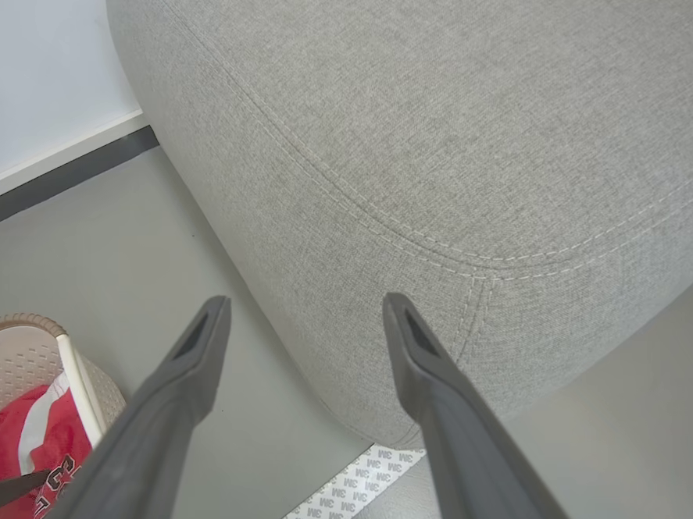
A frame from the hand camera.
how much farther the surface at column 144, row 152 is than the surface at column 24, row 34 - 18.9 centimetres.
farther target (the surface at column 88, row 87, the surface at column 148, row 515) - The surface at column 88, row 87.
lens-to-surface at column 510, row 80 distance - 18.9 centimetres.
the surface at column 24, row 34 / the surface at column 44, row 55 distance - 3.1 centimetres.
direct distance the surface at column 88, row 87–the surface at column 510, row 80 - 61.8 centimetres.
